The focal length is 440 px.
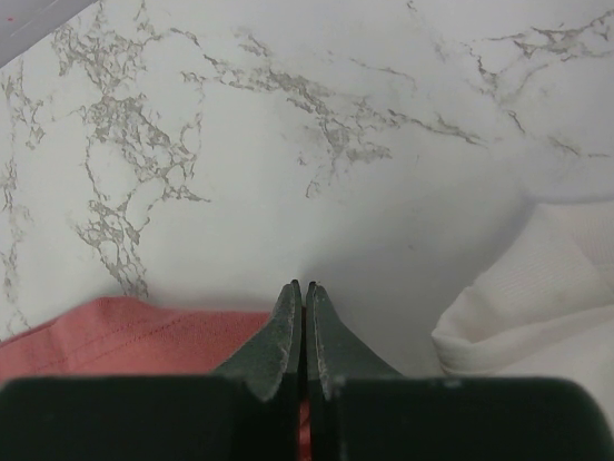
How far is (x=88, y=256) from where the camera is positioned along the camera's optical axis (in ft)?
0.623

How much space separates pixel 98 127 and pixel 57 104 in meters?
0.029

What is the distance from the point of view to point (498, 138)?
5.42 inches

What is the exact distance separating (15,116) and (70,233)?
0.070 metres

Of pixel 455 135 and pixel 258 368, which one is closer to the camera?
pixel 258 368

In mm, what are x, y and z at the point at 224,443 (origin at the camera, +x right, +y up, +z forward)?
(-6, -16, 32)

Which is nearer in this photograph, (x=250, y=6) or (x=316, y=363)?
(x=316, y=363)

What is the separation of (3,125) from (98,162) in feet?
0.214

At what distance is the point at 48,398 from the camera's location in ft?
0.109

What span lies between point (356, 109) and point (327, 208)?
0.036m

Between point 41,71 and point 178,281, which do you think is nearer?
point 178,281

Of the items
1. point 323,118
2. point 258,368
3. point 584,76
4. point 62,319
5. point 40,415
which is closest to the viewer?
point 40,415

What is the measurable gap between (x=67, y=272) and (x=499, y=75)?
190mm

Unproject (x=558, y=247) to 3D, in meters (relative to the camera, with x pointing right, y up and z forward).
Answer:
(0.066, -0.005, 0.113)

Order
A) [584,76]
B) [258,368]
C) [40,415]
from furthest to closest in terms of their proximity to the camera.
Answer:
[584,76]
[258,368]
[40,415]

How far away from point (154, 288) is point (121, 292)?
1.7cm

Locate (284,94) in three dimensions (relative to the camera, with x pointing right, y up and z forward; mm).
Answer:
(-9, 51, 164)

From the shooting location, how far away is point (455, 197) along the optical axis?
14.1 cm

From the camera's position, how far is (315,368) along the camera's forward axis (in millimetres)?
82

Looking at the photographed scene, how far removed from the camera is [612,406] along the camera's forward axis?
0.087 metres

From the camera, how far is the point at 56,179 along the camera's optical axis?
7.86 inches

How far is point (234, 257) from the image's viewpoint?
166 millimetres

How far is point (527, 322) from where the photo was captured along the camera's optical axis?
4.21 inches
